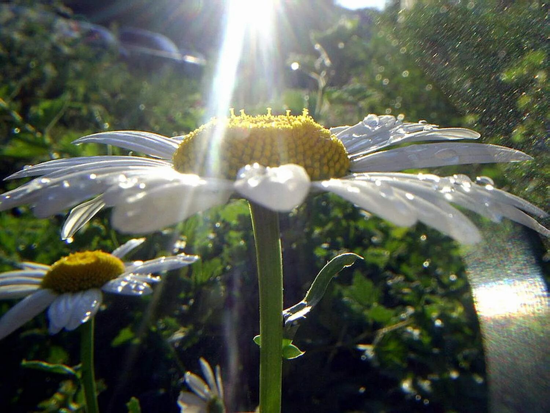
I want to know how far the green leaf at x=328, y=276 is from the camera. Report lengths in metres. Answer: approximately 0.078 m
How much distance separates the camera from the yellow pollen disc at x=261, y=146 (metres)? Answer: approximately 0.085 m
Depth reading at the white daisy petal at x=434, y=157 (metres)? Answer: approximately 0.085 m
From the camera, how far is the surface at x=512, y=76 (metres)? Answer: approximately 0.092 m
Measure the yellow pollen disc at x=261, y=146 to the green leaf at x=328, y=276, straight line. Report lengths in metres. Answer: approximately 0.015 m
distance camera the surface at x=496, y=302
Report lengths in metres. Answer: approximately 0.099 m
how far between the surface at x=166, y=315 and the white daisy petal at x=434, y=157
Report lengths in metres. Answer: approximately 0.045 m
